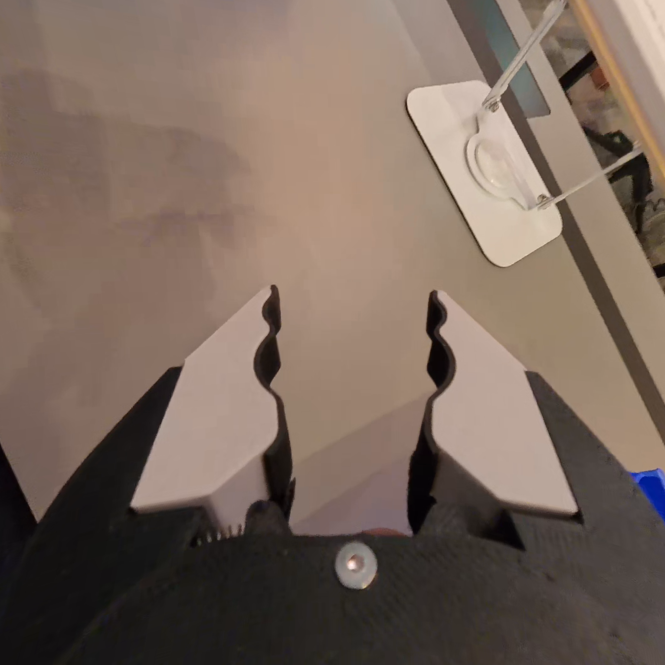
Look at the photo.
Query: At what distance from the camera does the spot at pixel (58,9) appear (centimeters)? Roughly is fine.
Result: Close to 26cm.
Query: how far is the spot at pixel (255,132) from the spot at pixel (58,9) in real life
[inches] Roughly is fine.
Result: The distance is about 6in.
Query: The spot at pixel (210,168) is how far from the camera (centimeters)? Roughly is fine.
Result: Depth: 28cm.
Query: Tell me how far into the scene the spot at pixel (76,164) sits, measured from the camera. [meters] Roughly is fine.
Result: Around 0.24m.
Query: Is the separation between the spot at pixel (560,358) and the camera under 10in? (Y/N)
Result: N
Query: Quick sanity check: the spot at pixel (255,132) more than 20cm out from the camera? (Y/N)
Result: Y
